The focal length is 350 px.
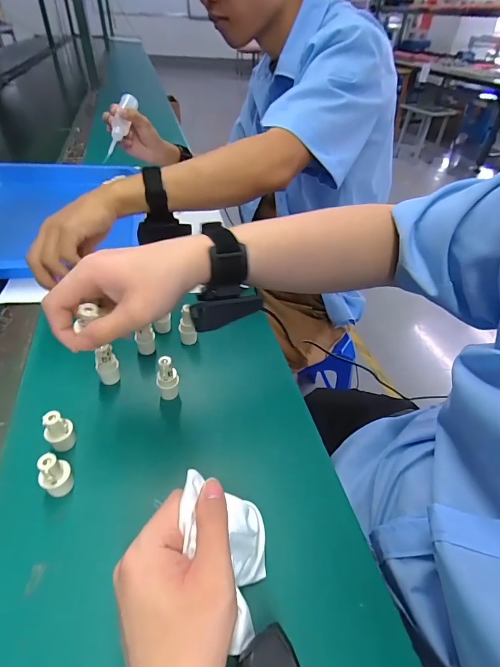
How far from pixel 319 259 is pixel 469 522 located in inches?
9.55

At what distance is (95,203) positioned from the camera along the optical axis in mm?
405

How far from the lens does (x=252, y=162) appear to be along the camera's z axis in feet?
1.42

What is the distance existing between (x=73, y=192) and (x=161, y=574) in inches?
32.90

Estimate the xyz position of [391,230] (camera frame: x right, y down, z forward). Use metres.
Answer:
(0.140, -0.102, 0.343)

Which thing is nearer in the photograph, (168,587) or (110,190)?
(168,587)

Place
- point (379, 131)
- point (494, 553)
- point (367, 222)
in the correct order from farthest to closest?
1. point (379, 131)
2. point (367, 222)
3. point (494, 553)

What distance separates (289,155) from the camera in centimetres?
44.8

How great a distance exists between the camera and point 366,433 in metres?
0.48

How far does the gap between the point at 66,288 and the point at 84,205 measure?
0.18 meters

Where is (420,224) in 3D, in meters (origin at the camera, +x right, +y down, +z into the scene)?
(0.155, -0.100, 0.316)

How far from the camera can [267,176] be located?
1.451ft

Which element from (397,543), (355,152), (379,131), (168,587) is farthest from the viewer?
(379,131)

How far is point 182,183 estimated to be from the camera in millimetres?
418

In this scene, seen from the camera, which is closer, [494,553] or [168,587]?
[168,587]

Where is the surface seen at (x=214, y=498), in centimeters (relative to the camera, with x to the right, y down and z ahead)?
(-2.4, 11.2, 23.7)

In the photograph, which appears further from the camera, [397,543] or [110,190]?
[110,190]

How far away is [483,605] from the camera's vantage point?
199 millimetres

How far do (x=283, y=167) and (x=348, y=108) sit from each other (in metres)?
0.15

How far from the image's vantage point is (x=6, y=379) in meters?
0.38

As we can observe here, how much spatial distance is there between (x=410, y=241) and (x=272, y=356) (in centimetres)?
19.8

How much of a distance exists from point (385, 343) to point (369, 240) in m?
1.17

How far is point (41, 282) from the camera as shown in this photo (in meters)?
0.41
